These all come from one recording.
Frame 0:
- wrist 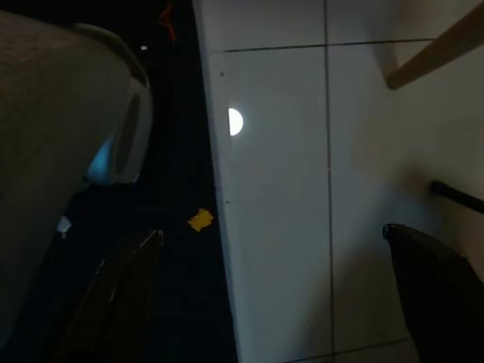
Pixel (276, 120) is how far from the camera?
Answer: Approx. 63.3cm.
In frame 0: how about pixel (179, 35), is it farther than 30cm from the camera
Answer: Yes.
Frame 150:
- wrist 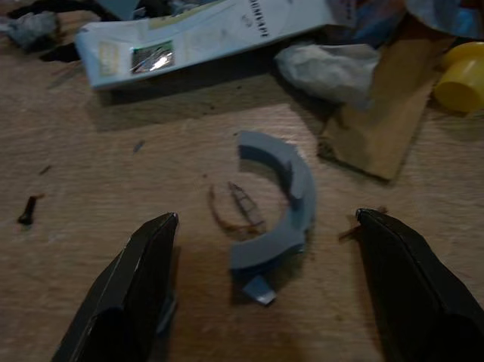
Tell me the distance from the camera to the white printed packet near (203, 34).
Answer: Approx. 17.2cm.
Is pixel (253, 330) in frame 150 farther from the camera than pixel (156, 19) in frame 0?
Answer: No.
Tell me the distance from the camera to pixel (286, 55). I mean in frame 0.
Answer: Approx. 61.1cm.
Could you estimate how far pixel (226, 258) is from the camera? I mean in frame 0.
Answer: Approx. 66.5cm.
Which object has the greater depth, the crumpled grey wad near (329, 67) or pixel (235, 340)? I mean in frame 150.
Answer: The crumpled grey wad near (329, 67).
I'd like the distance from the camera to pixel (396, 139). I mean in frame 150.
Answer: Approx. 12.8cm.
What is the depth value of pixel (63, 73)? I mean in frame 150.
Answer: Approx. 21.3cm.
